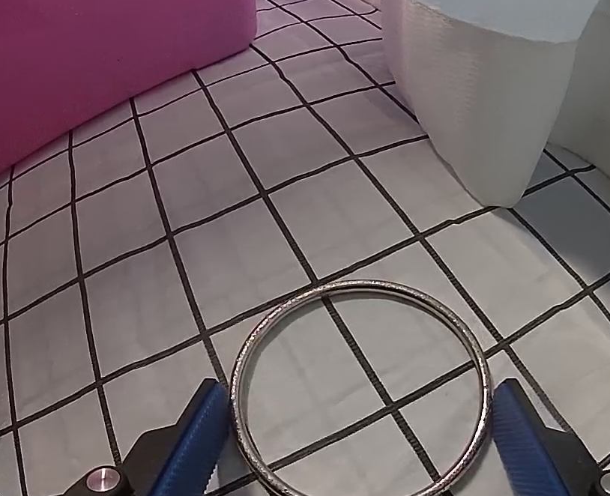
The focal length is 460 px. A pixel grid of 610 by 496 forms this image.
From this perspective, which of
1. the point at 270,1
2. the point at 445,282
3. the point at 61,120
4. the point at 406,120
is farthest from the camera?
the point at 270,1

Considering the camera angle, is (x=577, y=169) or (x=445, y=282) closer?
(x=445, y=282)

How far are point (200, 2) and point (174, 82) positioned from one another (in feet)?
0.159

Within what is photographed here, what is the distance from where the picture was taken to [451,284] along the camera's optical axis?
14.1cm

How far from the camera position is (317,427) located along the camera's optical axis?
0.387ft

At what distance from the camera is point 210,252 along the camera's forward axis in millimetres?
162

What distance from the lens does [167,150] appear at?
20.4cm

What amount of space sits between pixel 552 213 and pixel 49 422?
193mm

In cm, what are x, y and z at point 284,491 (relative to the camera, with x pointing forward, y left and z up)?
(10.6, 0.7, -6.1)

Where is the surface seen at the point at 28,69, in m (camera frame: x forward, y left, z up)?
(0.185, 0.137, 0.089)

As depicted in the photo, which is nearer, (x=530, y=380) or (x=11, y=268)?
(x=530, y=380)

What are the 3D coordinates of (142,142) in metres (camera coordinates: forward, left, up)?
(0.212, 0.080, 0.052)

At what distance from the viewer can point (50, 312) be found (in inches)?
6.09

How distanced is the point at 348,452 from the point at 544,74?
0.125 meters

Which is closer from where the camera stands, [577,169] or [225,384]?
[225,384]

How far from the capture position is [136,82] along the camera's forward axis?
0.231m

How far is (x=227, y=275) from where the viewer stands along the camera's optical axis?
0.507 feet

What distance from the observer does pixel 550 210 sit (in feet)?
0.514

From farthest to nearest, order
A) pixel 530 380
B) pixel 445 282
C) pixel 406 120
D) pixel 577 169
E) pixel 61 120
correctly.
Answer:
pixel 61 120
pixel 406 120
pixel 577 169
pixel 445 282
pixel 530 380

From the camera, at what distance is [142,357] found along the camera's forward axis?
5.44 inches

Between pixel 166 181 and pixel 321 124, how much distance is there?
2.84 inches

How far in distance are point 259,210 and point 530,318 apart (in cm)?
10.2
